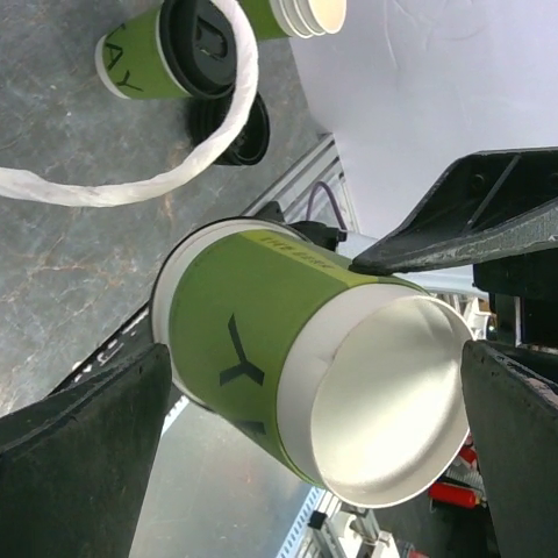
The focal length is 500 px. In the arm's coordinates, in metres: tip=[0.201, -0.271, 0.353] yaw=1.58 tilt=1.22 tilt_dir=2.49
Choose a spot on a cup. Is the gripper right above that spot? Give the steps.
Cup: at (316, 348)
Going straight down, the gripper lands at: (313, 343)
Error right in the picture: about -0.019 m
Error up in the picture: about 0.003 m
Picture right, in the arm's axes = (cos(yaw), sin(yaw)) = (cos(1.58), sin(1.58)) = (-0.009, 1.000)
Picture up, in the arm's axes = (-sin(yaw), cos(yaw)) = (-1.000, -0.009)
Move = error right * picture right + error up * picture up = -0.019 * (-0.009, 1.000) + 0.003 * (-1.000, -0.009) = (-0.003, -0.019) m
Target = tip + move = (0.201, -0.271) + (-0.003, -0.019) = (0.198, -0.290) m
Length of the move = sqrt((-0.003)^2 + (-0.019)^2) = 0.019 m
Lined up (within 0.02 m)? 0.019 < 0.02, so yes
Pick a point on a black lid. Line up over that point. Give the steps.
Black lid: at (193, 26)
Going straight down, the gripper lands at: (313, 343)
Error right in the picture: about 0.173 m (measured in the arm's xy plane; from this camera angle, the point appears left of the landing spot)
Error up in the picture: about 0.210 m
Picture right, in the arm's axes = (cos(yaw), sin(yaw)) = (cos(1.58), sin(1.58)) = (-0.009, 1.000)
Picture up, in the arm's axes = (-sin(yaw), cos(yaw)) = (-1.000, -0.009)
Move = error right * picture right + error up * picture up = 0.173 * (-0.009, 1.000) + 0.210 * (-1.000, -0.009) = (-0.212, 0.171) m
Target = tip + move = (0.201, -0.271) + (-0.212, 0.171) = (-0.011, -0.100) m
Length of the move = sqrt((-0.212)^2 + 0.171^2) = 0.272 m
Lined up before moving (within 0.02 m)? 0.272 >= 0.02, so no
